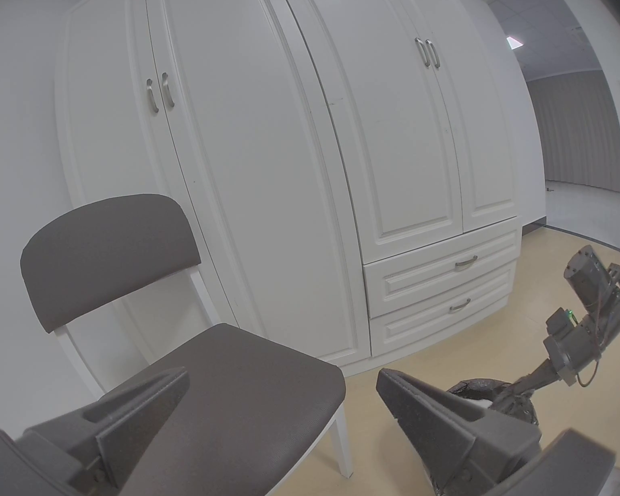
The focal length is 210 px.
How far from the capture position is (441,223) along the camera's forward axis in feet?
2.056

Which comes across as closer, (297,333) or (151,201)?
(151,201)

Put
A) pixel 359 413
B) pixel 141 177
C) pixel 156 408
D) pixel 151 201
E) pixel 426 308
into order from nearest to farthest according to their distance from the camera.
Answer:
pixel 156 408
pixel 151 201
pixel 141 177
pixel 359 413
pixel 426 308

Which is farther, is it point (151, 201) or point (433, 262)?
point (433, 262)

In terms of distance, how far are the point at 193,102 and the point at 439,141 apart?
697mm

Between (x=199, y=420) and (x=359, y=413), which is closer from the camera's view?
(x=199, y=420)

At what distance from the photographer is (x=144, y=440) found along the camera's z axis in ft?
0.137

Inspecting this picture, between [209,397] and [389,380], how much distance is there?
302 millimetres

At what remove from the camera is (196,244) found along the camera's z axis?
45.4 centimetres

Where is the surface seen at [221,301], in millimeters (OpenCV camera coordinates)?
(-250, 151, 549)

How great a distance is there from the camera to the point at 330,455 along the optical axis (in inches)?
17.00

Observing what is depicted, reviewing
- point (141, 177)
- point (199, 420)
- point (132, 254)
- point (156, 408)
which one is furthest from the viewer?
point (141, 177)

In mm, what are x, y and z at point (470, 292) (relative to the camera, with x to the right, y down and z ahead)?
(646, 160, 723)

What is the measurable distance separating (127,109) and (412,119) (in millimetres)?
787

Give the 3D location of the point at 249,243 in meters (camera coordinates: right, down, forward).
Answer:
(-0.155, -0.014, 0.528)

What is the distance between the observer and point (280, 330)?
23.78 inches

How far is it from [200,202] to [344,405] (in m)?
0.775

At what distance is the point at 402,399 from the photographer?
0.222 ft

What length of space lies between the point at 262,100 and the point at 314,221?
0.333m

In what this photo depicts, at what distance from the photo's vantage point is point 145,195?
0.378 metres

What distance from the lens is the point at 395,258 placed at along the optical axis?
0.610 metres

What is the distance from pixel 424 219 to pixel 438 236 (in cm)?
8.3

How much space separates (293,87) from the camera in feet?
1.515
